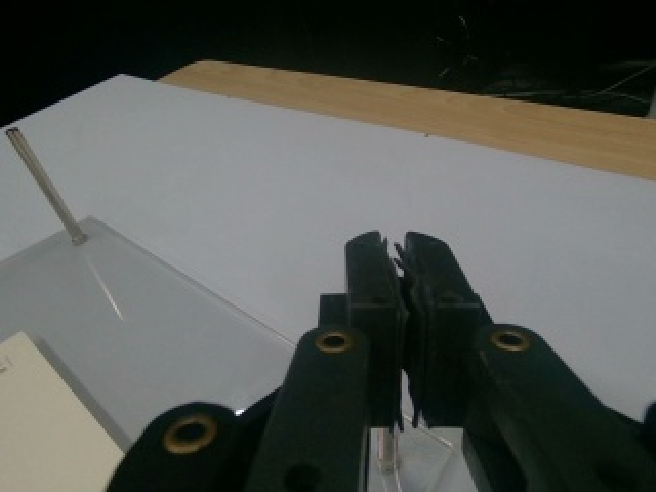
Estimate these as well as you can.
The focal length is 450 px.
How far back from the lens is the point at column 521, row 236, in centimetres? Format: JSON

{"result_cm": 19.6}

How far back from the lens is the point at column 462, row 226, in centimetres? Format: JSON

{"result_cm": 21.0}

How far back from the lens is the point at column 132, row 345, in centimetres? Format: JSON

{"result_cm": 19.5}

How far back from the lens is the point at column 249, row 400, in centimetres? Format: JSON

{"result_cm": 16.3}

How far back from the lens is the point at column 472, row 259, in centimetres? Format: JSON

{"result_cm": 19.3}

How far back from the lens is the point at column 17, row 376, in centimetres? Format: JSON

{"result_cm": 19.5}

